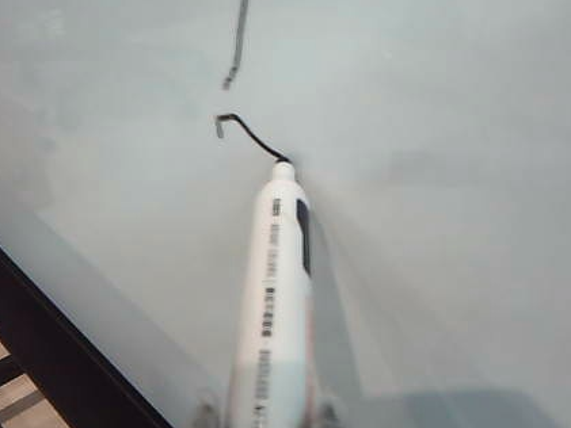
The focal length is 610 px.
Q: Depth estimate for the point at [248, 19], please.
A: roughly 185 mm
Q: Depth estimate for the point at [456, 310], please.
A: roughly 168 mm
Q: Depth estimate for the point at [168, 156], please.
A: roughly 248 mm
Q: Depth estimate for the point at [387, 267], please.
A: roughly 181 mm
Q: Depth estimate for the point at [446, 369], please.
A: roughly 179 mm
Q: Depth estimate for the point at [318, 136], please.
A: roughly 182 mm
